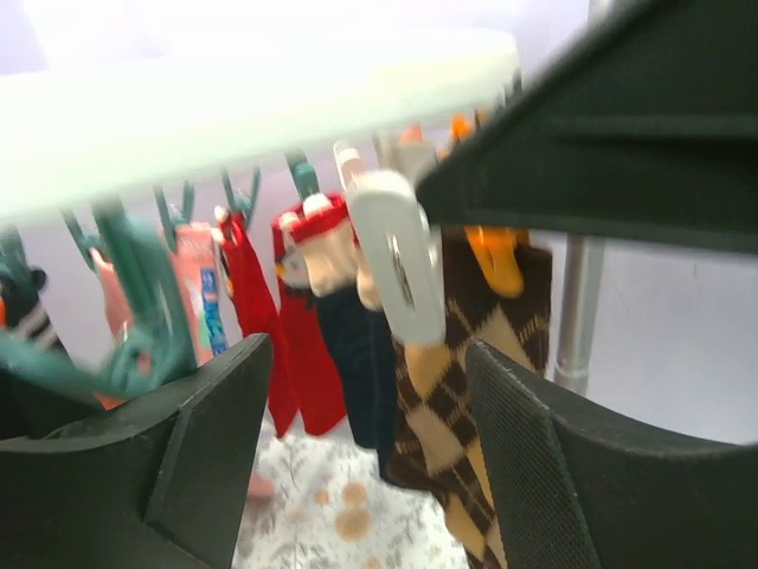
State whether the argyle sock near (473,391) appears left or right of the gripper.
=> Right.
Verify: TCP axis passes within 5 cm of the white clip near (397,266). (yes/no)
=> Yes.
